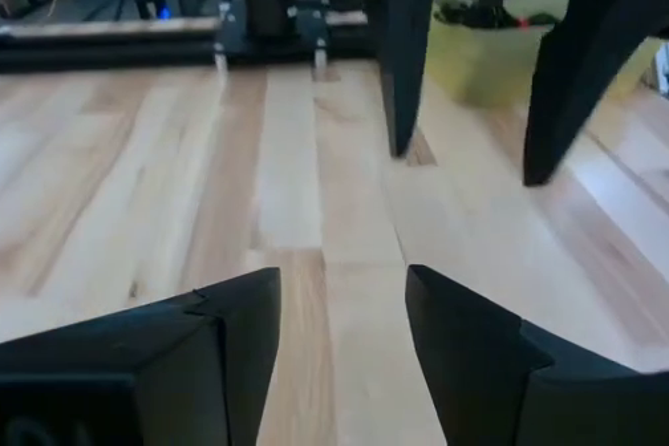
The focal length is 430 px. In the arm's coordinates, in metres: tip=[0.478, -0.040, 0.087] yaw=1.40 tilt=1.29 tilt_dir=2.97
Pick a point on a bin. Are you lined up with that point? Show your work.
Bin: pixel (487, 60)
Spot straight below the gripper: below the image
Gap right in the image ≈ 0.140 m
Gap up in the image ≈ 0.280 m
Image right, in the arm's axes = (cos(yaw), sin(yaw)) = (cos(1.40), sin(1.40)) = (0.170, 0.985)
Image up, in the arm's axes = (-sin(yaw), cos(yaw)) = (-0.985, 0.170)
Move = gap right · image right + gap up · image up = 0.140 · (0.170, 0.985) + 0.280 · (-0.985, 0.170) = (-0.252, 0.186) m
Target = tip + move = (0.478, -0.040) + (-0.252, 0.186) = (0.226, 0.146) m
Length of the move = √((-0.252)² + 0.186²) = 0.313 m
Lined up (within 0.02 m)? 0.313 ≥ 0.02, so no
